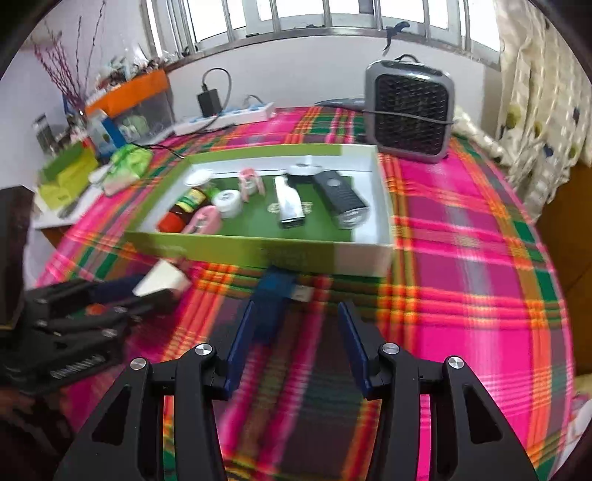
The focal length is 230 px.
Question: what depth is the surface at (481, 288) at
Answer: 13.3 cm

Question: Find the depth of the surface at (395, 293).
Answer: 14.6 cm

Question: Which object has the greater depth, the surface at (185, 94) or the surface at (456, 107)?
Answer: the surface at (185, 94)

